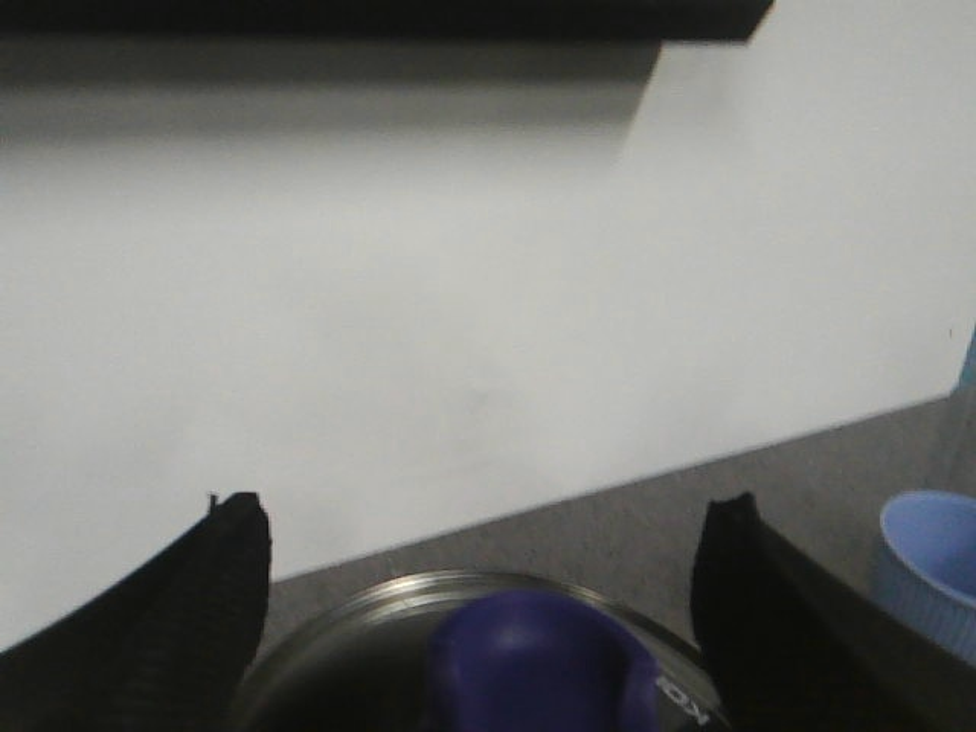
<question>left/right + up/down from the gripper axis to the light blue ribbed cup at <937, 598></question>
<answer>0.199 m right / 0.153 m down</answer>
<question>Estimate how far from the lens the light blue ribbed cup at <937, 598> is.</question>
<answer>0.332 m</answer>
